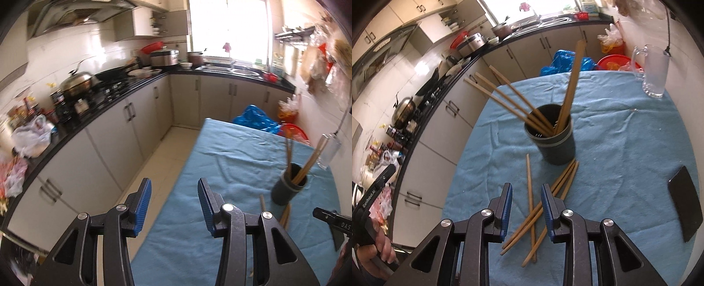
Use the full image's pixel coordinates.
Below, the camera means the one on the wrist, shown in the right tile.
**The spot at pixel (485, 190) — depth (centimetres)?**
31.9

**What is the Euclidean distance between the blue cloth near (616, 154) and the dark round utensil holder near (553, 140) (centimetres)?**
14.9

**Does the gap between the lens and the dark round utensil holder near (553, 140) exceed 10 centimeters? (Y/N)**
Y

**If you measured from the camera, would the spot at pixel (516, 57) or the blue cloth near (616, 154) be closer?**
blue cloth near (616, 154)

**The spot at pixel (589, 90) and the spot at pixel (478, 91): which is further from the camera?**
spot at pixel (478, 91)

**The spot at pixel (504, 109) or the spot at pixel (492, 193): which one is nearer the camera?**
spot at pixel (492, 193)

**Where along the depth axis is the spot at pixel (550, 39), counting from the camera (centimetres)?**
92.5

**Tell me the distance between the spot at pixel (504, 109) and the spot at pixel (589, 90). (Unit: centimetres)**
28.7

